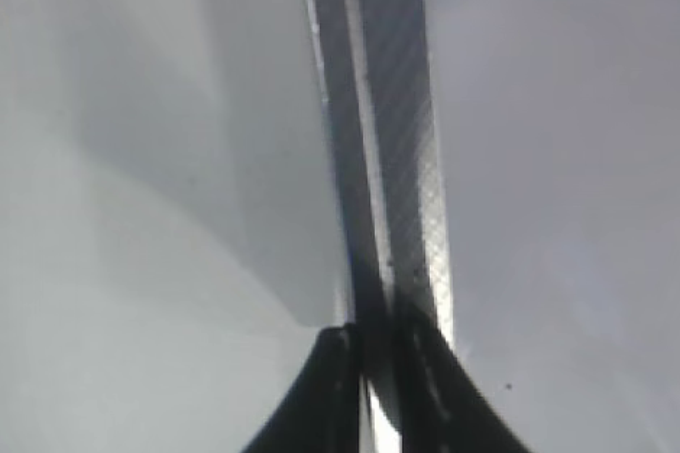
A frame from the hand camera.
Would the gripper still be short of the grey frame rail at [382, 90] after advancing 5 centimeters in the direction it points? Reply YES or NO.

NO

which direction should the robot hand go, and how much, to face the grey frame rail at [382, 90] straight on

Move 0.0 centimeters to the left and 4.9 centimeters up to align with the grey frame rail at [382, 90].

